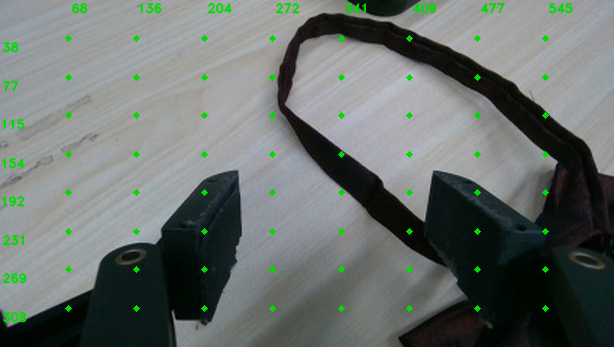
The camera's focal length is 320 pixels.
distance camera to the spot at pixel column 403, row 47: 182 mm.
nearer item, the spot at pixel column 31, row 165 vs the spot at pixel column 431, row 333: The spot at pixel column 431, row 333.
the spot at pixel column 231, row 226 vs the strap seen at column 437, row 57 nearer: The spot at pixel column 231, row 226.
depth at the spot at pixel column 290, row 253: 133 mm.
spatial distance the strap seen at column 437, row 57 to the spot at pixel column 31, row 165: 219 mm.
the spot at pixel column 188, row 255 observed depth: 67 mm.
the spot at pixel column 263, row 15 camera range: 201 mm.
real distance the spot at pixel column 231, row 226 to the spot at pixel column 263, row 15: 163 mm.
